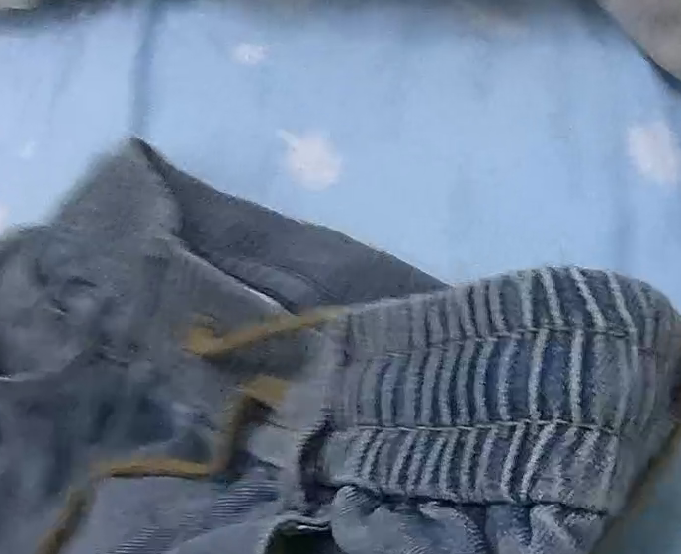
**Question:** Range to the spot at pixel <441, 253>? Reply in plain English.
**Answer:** Relative to the camera, the spot at pixel <441, 253> sits at a depth of 0.285 metres.

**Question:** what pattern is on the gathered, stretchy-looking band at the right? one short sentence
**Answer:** It has light and dark stripes.

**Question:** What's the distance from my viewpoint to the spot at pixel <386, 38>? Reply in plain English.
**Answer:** From where the picture was taken, the spot at pixel <386, 38> is about 0.369 metres away.

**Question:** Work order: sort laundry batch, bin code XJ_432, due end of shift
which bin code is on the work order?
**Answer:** XJ_432

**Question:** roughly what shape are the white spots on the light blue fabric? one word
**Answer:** Round

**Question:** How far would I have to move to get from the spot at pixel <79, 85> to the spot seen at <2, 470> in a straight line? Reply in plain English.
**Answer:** The spot seen at <2, 470> lies at a distance from the spot at pixel <79, 85> of about 0.300 metres.

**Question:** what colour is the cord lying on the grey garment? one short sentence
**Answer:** The cord is mustard yellow.

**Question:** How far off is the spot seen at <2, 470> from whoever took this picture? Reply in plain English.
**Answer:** From the lens, the spot seen at <2, 470> is about 0.316 metres away.

